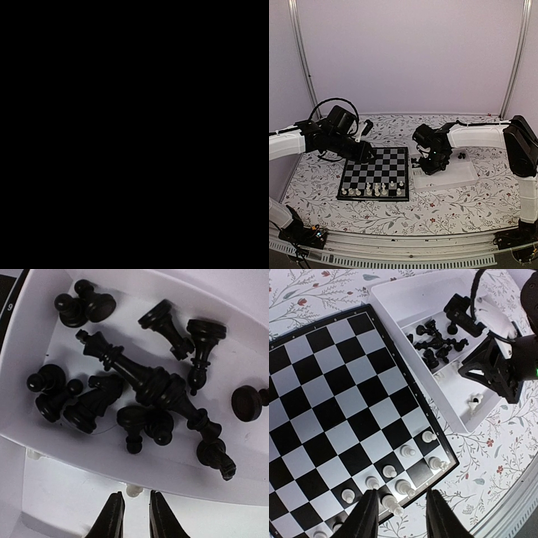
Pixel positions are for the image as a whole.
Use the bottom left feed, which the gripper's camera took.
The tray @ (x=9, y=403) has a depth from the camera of 7.1 cm.
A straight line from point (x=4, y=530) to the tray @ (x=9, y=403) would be 9.0 cm long.
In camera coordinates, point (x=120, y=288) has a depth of 8.2 cm.
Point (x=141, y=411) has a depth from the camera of 9.2 cm.
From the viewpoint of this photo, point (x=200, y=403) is 9.9 cm away.
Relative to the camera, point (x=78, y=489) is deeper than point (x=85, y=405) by 2.0 cm.
